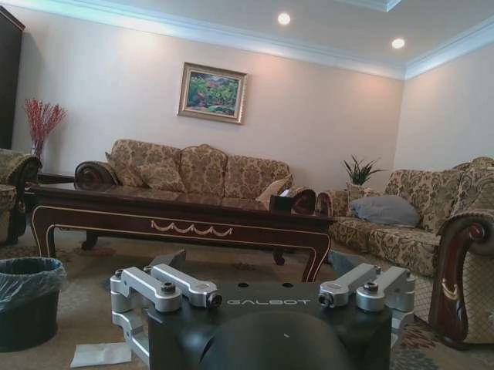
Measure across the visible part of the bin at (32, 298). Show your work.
Real size ~ 33.7 cm
Opposite edges: (32, 257), (32, 346)
Size in pixels = 346 - 257 = 89 px
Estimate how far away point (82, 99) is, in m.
3.568
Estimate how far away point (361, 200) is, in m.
2.466
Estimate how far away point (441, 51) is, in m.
3.624
